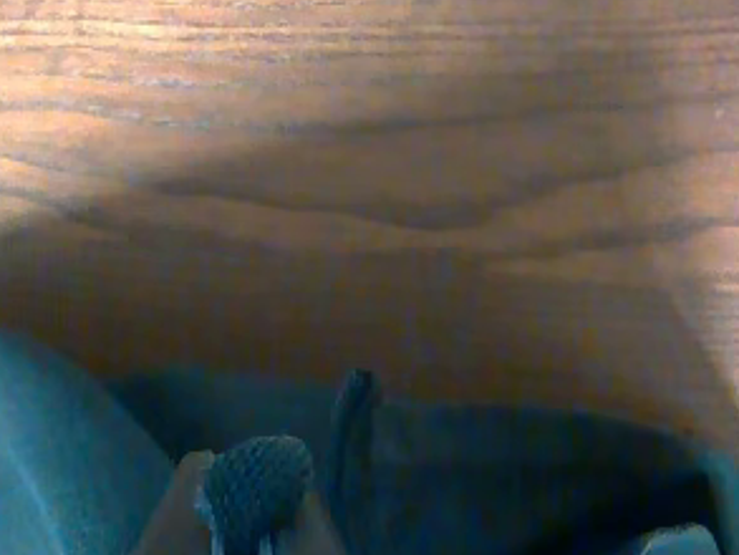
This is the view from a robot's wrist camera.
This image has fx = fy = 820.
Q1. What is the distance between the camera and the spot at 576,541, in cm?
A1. 29.8 centimeters

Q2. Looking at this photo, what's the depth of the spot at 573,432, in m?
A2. 0.304 meters

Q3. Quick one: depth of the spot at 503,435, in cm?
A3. 30.4 centimeters

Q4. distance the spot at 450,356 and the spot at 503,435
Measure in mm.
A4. 32 millimeters

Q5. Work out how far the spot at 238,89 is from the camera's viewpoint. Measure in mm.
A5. 314 millimeters

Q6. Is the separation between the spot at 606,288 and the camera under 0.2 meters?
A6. no

